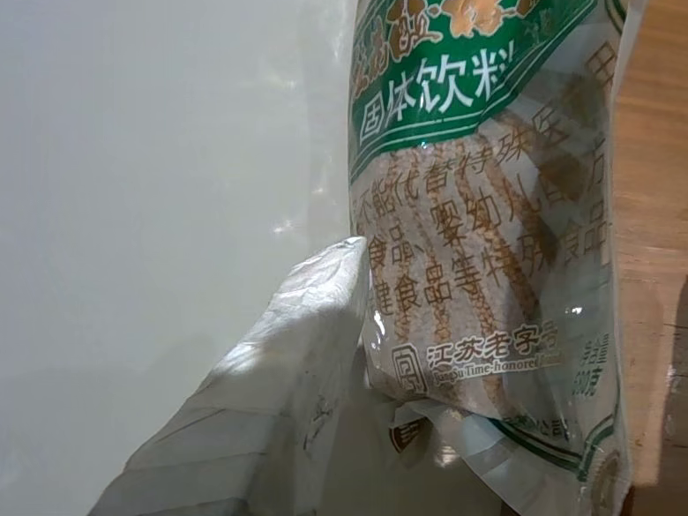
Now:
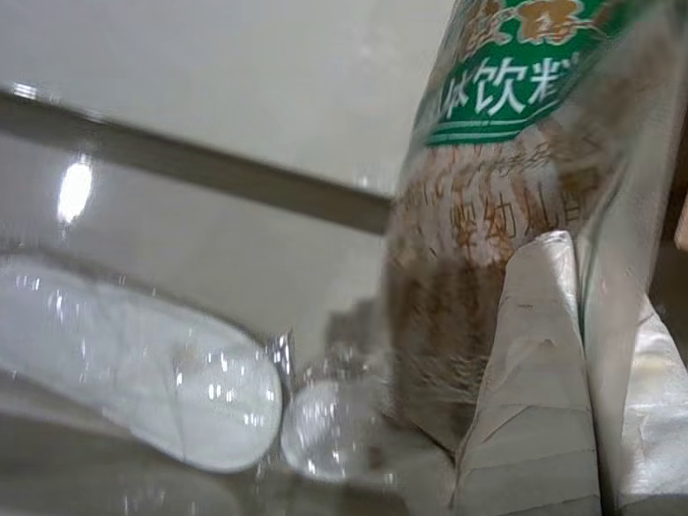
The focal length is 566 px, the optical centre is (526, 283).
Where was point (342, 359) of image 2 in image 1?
out of view
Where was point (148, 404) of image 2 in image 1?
out of view
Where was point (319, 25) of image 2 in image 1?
[125, 333]
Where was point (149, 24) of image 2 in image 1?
out of view
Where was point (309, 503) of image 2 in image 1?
out of view
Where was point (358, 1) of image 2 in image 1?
[170, 292]
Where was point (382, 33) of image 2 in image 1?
[206, 322]
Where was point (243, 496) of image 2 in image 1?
out of view
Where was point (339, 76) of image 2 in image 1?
[158, 389]
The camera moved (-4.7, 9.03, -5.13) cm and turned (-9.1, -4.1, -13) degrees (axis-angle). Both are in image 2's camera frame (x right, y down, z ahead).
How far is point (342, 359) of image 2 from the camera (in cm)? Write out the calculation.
Match in image 1: out of view, so can't triangulate
Depth ≈ 52.3 cm
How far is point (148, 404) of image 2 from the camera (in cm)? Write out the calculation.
Match in image 1: out of view, so can't triangulate
Depth ≈ 46.6 cm
